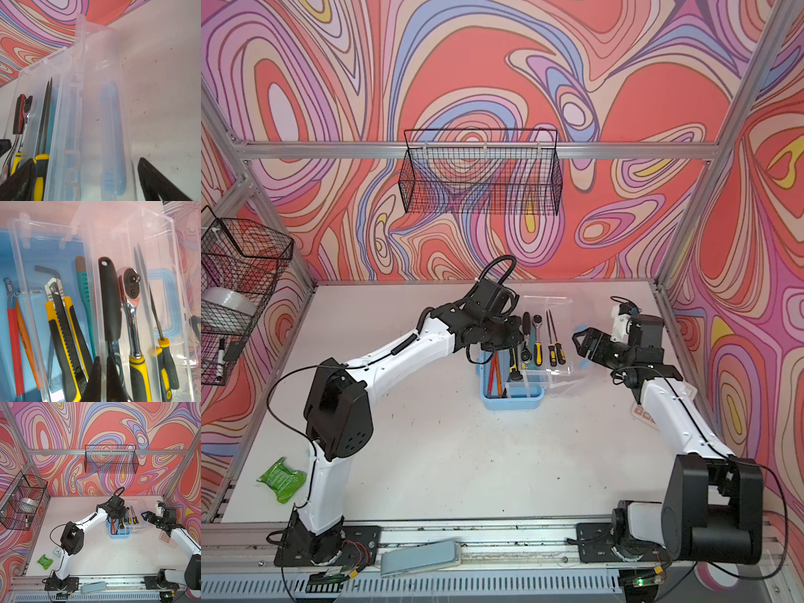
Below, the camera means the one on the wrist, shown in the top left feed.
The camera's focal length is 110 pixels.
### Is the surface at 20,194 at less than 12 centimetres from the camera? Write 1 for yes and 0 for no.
1

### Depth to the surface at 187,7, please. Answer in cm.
27.9 centimetres

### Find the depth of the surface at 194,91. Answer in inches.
8.8 inches

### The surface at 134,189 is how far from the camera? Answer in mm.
212 millimetres

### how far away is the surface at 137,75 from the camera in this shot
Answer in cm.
27.7 centimetres

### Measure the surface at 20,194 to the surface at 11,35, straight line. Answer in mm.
546 millimetres

